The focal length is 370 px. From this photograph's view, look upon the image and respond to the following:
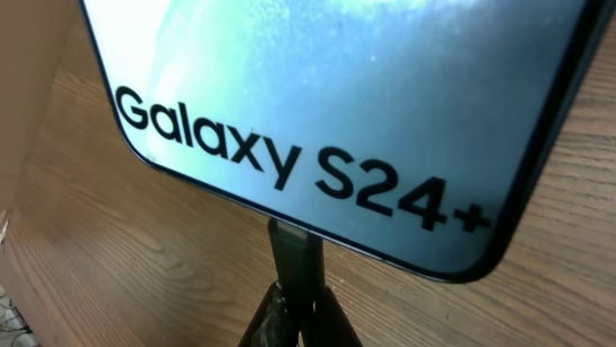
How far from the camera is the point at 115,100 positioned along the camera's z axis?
70mm

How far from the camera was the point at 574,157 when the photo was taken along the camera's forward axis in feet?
0.829

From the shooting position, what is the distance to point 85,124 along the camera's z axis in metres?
0.611

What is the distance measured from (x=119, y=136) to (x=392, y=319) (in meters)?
0.468

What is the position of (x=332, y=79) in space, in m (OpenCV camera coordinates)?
(0.003, -0.013, 0.051)

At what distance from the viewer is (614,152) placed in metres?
0.241

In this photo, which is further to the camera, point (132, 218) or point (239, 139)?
point (132, 218)

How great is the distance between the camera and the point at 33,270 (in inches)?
24.93

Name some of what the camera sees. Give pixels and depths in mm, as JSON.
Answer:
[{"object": "connector", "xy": [295, 256], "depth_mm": 81}]

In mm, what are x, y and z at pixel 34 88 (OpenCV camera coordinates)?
(-514, -160, 687)

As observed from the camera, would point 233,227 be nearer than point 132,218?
Yes

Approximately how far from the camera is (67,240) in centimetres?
59.0

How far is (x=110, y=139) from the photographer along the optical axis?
564 millimetres

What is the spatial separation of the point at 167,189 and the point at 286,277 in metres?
0.431

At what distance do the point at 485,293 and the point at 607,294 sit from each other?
0.073 metres

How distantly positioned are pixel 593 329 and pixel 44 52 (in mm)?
876

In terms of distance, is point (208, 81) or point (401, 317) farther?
point (401, 317)

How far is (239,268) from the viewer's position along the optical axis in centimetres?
39.6
